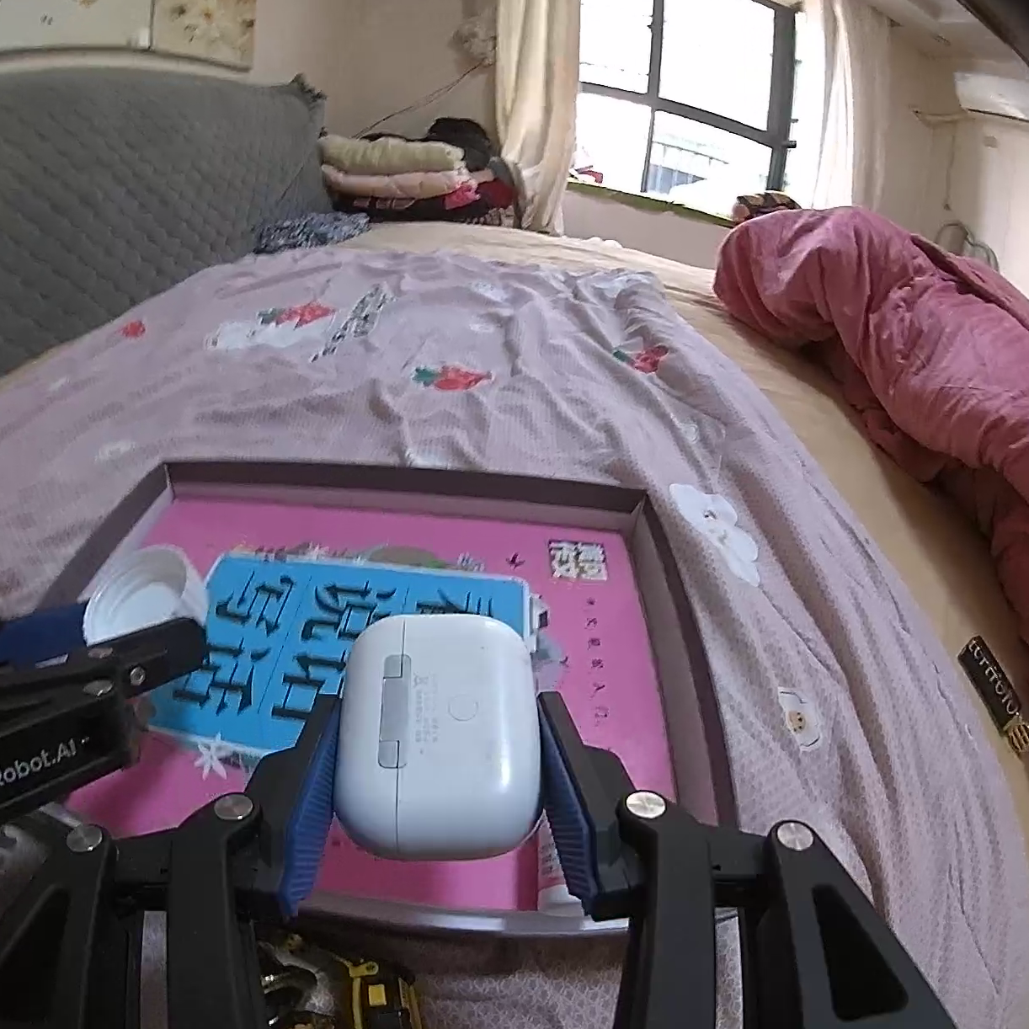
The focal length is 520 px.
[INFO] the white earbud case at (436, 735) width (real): 0.04 metres.
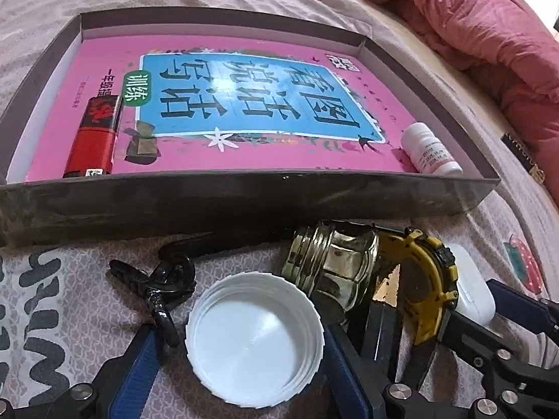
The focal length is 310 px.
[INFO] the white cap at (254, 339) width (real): 0.05 metres.
